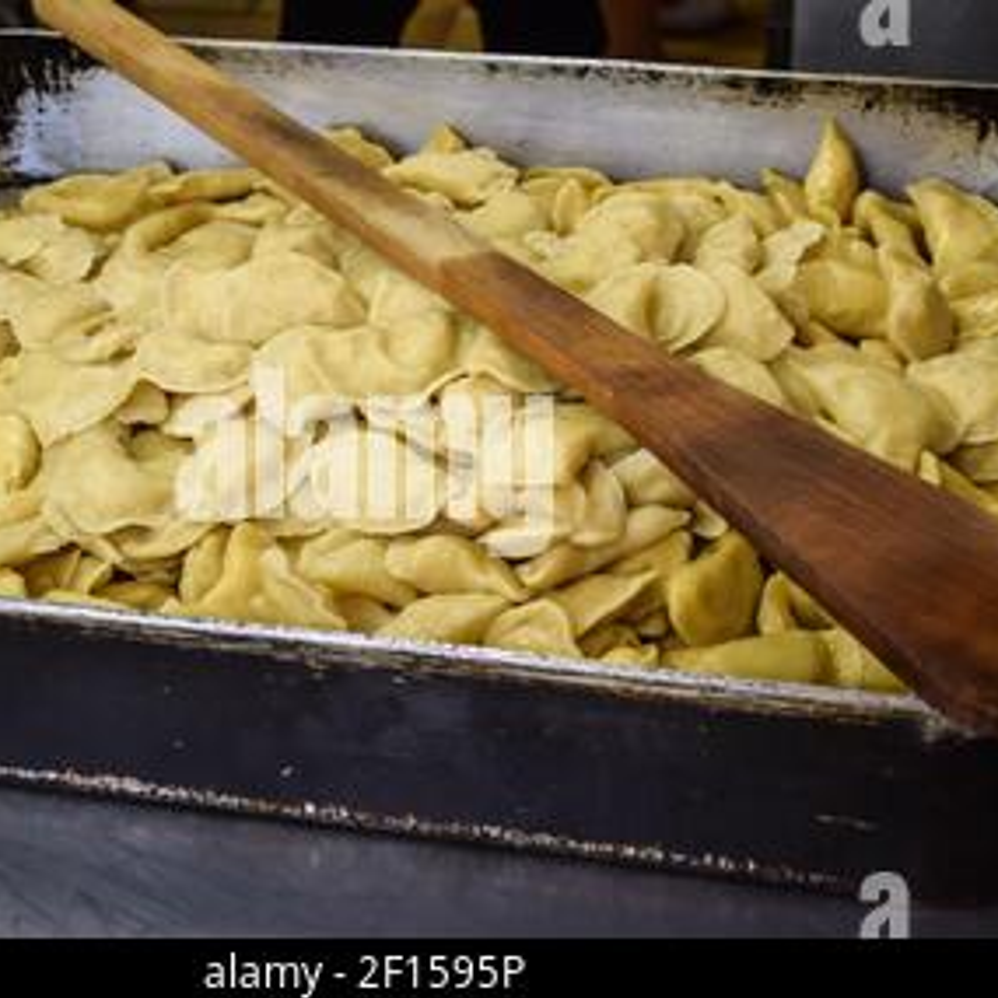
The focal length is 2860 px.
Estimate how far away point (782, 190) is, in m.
1.057
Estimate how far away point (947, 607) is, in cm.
73.8
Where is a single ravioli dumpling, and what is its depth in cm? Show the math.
Position in the image: (260, 299)
Edge pixels: (169, 306), (355, 295)
Size in the image = sqrt((355 - 169)^2 + (306 - 295)^2) = 186 px
Physical size: about 6.4 cm
Distance = focal length * physical size / size in the image = 2860 * 6.4 / 186 = 98.4 cm
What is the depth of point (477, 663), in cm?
78.5
